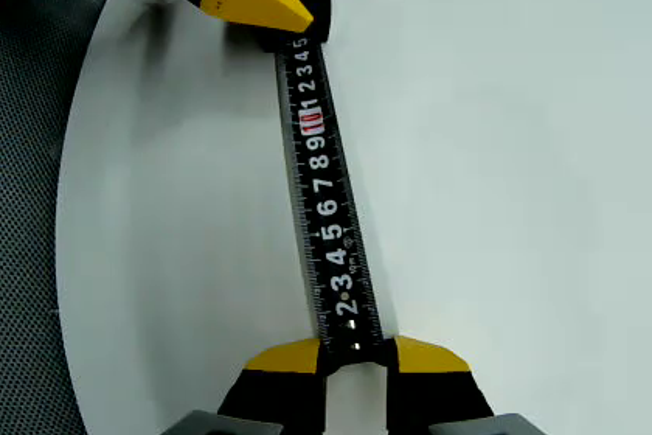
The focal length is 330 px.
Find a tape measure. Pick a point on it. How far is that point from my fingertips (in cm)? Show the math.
Where the fingertips would meet: pixel (366, 325), depth ≈ 12.5 cm
Tape measure: pixel (334, 261), depth ≈ 11.4 cm
Ahead = object depth - fingertip depth = 11.4 - 12.5 = -1.1 cm
Right of the fingertips ≈ -1.2 cm
Down from the fingertips ≈ -3.1 cm
Straight-line distance = √(ahead² + right² + down²) = √((-1.1)² + (-1.2)² + (-3.1)²) = 3.5 cm
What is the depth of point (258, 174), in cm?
14.3
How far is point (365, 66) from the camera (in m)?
0.160
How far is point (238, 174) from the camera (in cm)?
14.4
